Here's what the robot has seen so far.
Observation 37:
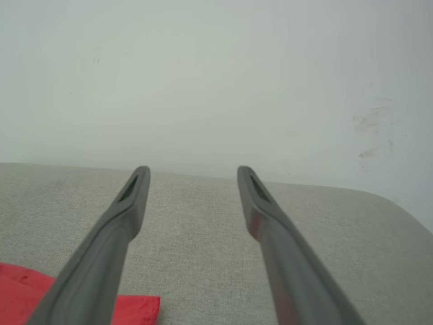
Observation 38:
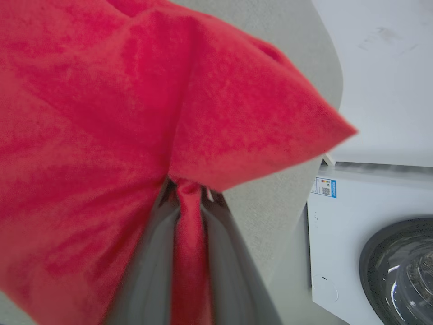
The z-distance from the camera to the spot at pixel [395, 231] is 79 cm.
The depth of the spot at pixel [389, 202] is 79 cm.
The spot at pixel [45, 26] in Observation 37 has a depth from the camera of 55 cm.
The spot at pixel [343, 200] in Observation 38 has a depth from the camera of 90 cm.
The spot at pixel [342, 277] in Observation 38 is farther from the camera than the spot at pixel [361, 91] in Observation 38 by 35 cm.
